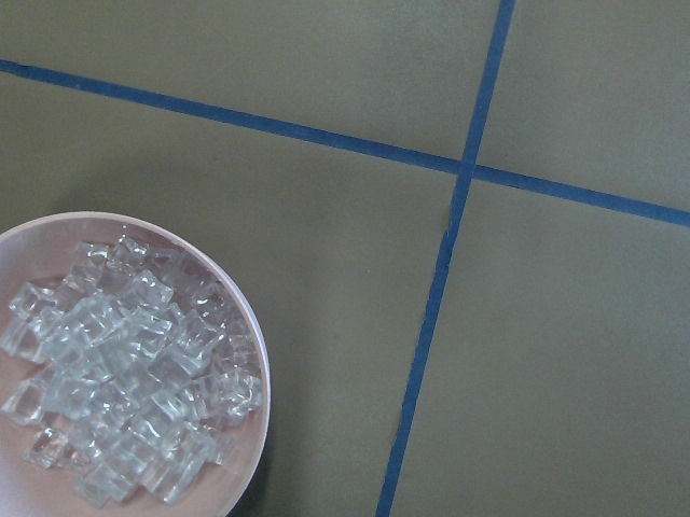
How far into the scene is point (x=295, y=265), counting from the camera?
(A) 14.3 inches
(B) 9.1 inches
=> A
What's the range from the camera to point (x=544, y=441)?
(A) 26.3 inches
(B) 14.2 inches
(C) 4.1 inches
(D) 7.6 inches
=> B
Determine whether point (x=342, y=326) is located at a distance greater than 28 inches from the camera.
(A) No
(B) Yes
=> A
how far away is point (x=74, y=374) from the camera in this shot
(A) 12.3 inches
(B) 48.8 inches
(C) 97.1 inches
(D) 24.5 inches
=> A
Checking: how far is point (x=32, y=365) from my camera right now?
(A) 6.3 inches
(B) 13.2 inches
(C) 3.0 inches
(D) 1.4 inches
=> B
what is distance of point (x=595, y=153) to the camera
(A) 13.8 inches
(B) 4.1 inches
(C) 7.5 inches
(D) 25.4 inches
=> A
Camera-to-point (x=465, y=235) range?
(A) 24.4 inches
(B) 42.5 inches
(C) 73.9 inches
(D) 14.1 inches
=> D
